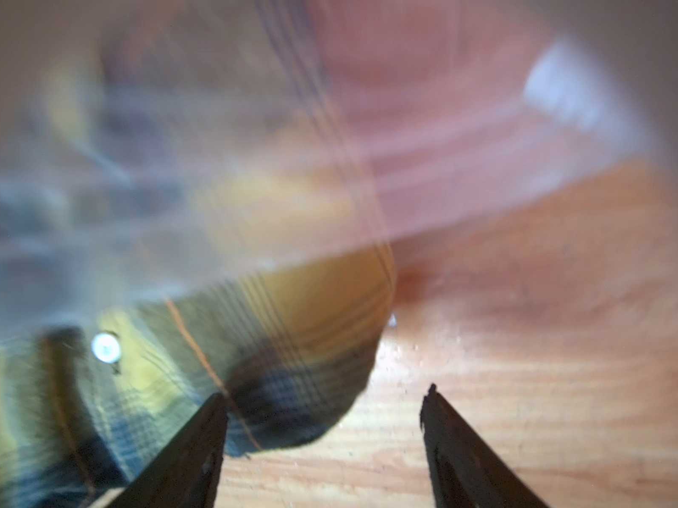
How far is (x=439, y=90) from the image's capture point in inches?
4.82

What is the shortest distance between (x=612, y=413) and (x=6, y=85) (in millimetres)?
339

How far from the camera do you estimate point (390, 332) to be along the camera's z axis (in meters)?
0.143

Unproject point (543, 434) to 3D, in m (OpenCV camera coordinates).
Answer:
(0.096, 0.079, 0.140)

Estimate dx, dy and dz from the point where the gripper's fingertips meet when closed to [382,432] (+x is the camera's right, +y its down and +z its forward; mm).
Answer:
(26, 38, 56)

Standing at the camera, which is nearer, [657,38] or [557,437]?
[657,38]

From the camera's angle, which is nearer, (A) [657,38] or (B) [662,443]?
(A) [657,38]

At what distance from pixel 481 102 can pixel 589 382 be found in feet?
0.409

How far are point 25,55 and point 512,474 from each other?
0.261 meters

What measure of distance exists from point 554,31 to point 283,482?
241 millimetres

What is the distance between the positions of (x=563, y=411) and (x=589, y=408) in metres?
0.010

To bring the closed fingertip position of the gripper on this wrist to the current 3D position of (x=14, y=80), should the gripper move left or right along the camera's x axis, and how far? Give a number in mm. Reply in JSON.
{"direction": "left", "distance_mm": 171}

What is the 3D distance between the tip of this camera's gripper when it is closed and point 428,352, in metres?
0.066

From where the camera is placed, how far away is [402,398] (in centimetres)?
14.7

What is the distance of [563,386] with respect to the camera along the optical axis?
0.444ft

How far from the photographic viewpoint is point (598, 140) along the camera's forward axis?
118mm

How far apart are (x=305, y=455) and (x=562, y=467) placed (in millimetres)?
126

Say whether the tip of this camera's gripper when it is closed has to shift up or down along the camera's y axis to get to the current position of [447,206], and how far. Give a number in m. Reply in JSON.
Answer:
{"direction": "up", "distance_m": 0.069}

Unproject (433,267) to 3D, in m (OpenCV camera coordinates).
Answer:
(0.043, 0.006, 0.135)

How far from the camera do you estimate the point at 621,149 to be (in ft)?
0.387

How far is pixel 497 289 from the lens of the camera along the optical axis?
0.133 meters

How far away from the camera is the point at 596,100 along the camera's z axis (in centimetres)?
11.6

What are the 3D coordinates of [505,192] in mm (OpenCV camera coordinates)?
(71, -25, 126)

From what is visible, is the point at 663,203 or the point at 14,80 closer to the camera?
the point at 663,203

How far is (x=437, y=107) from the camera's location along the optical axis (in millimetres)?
124
